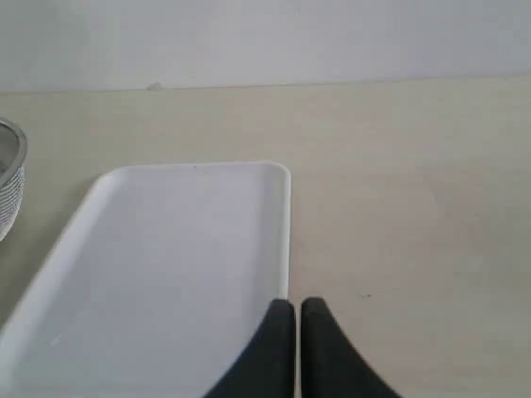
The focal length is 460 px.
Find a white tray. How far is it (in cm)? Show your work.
Pixel: (154, 288)
Opposite edges: (31, 284), (287, 284)
Size in pixels = 287 - 31 = 256 px
Physical size ≈ 20.7 cm
Distance from the camera = focal length × physical size / size in pixels = 460 × 20.7 / 256 = 37.2 cm
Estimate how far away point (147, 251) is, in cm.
41.9
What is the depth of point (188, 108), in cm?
66.1
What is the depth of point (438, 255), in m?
0.40
